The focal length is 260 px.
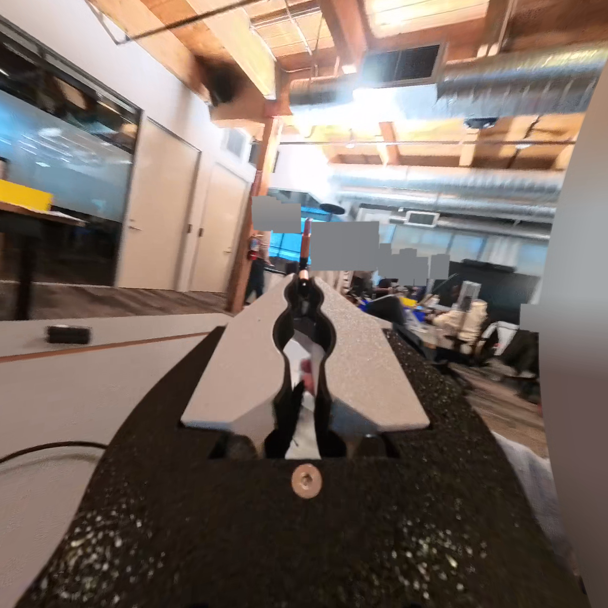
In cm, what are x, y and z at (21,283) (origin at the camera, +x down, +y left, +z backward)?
(-12.1, 165.4, -149.1)

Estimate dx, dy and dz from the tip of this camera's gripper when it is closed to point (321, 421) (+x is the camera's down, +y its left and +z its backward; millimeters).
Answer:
(165, -23, -172)

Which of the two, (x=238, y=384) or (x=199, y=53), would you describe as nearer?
(x=238, y=384)

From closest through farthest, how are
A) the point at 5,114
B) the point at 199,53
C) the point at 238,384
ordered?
the point at 238,384, the point at 5,114, the point at 199,53

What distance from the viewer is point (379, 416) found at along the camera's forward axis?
0.065 meters

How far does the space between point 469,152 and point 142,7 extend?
459.7 cm

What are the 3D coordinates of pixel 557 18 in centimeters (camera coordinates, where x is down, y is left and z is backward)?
(-231.0, -204.9, -206.2)

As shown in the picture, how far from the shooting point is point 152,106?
3.430 m

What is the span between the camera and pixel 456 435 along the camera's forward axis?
0.202ft

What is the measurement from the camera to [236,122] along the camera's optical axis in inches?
157.06

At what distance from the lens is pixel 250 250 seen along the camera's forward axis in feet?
12.678

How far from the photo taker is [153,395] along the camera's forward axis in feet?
0.230

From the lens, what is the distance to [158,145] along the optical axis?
3.658 m

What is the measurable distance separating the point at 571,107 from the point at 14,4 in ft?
15.842

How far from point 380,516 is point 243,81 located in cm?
511.9

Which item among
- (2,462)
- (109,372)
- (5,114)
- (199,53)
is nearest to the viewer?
(2,462)

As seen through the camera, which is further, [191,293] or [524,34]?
[191,293]

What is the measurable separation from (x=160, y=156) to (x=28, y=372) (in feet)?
14.492

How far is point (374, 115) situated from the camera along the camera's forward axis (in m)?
2.626

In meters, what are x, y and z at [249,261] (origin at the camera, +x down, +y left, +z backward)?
(-0.657, 0.842, -3.932)

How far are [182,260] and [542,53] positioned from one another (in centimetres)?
474.9

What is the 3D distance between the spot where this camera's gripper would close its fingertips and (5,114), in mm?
4125

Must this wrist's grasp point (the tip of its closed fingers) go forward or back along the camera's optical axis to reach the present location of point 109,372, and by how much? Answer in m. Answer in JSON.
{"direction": "forward", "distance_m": 0.240}

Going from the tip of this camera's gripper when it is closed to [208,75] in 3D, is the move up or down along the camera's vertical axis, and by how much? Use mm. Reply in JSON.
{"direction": "up", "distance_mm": 3415}

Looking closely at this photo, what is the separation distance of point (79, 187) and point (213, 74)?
8.517 ft

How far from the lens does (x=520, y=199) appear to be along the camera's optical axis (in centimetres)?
403.3

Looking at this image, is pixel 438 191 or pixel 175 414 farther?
pixel 438 191
